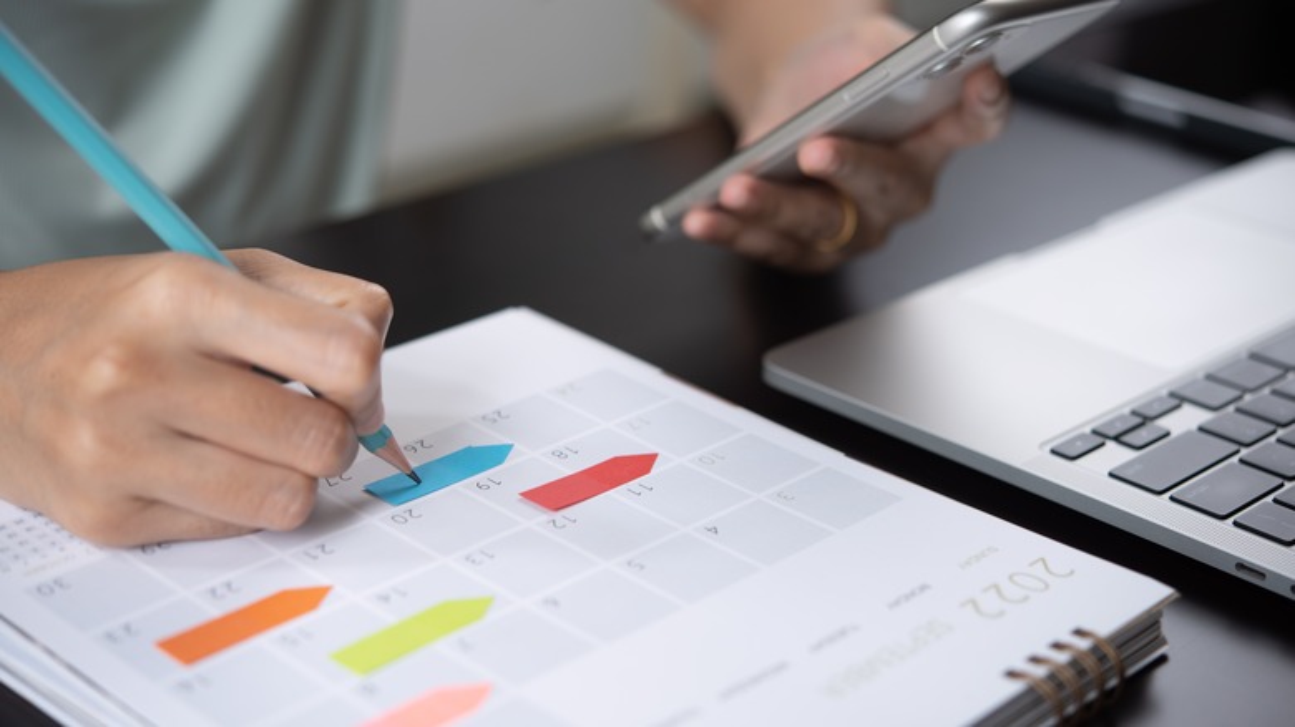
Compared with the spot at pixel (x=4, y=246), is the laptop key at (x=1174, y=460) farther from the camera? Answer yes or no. no
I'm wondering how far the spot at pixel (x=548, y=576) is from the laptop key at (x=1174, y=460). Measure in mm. They're about 195 mm apart.
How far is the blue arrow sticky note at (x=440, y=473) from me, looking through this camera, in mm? 645 mm or so.
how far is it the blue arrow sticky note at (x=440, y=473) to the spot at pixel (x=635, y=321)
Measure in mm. That's roughly 163 mm.
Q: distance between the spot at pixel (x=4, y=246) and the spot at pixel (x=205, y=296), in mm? Straight line: 386 mm.
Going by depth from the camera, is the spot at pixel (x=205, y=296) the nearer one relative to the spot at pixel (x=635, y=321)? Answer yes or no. yes
